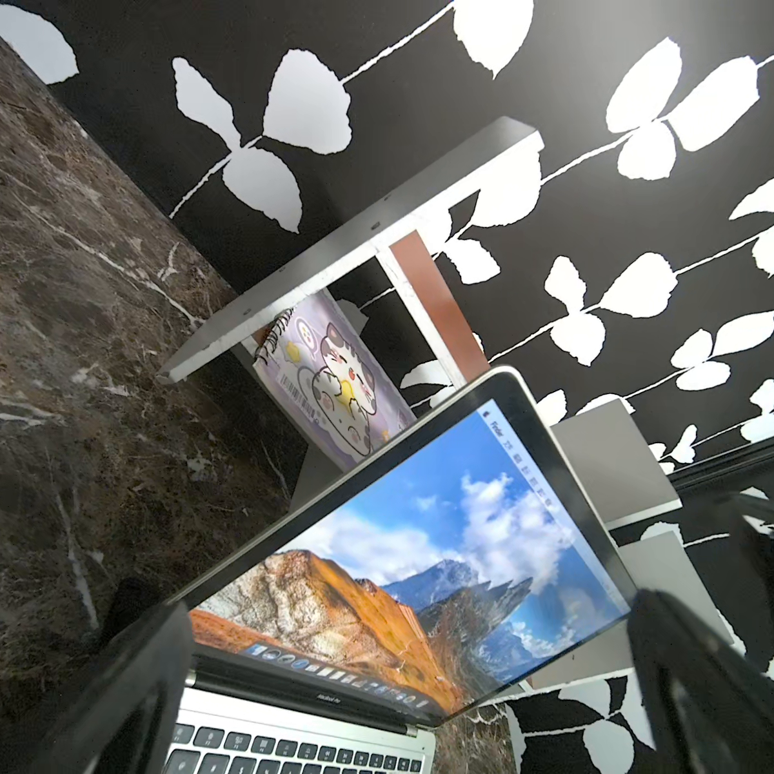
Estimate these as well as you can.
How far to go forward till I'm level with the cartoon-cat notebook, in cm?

29.3 cm

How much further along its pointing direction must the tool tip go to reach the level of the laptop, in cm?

13.1 cm

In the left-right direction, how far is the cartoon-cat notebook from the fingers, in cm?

7.4 cm left

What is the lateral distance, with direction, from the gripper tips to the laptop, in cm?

3.0 cm right

